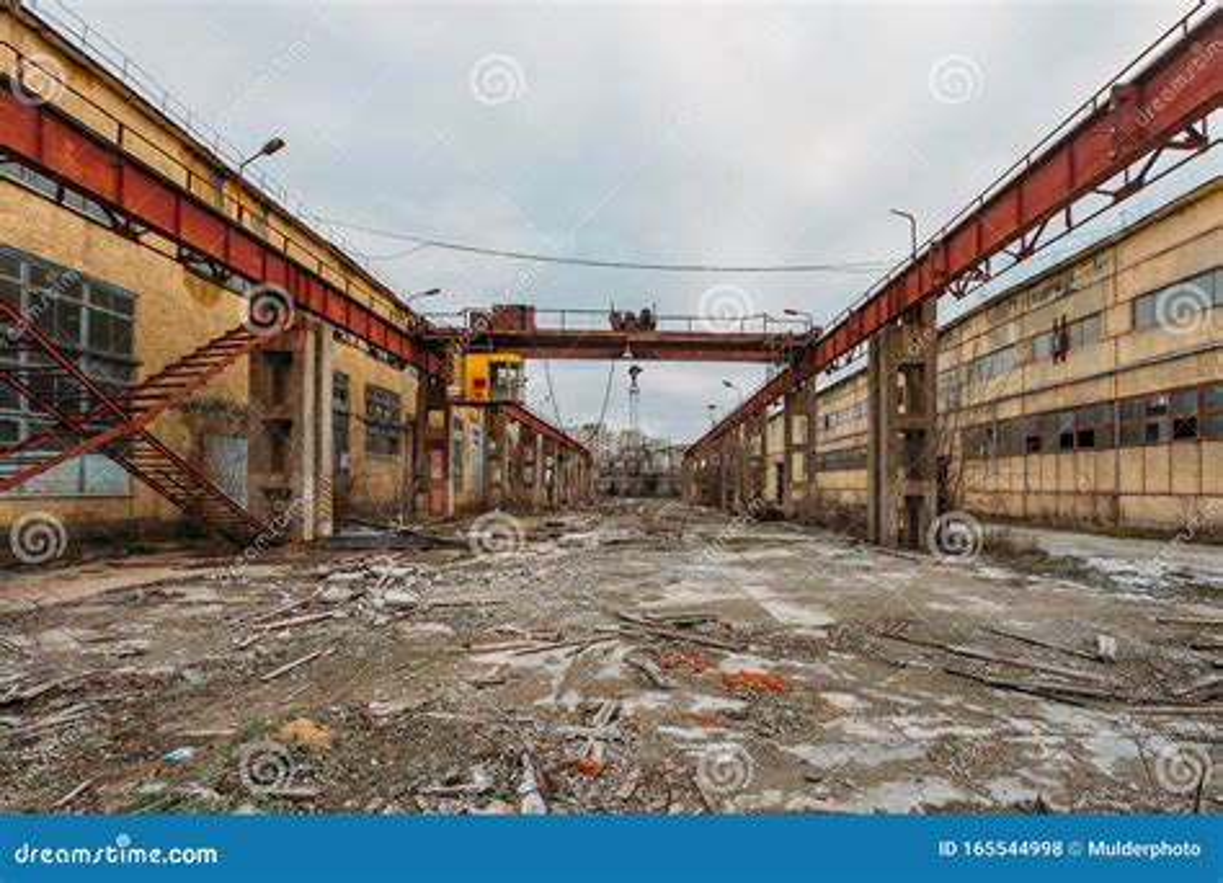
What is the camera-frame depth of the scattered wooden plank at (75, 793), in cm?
316.9
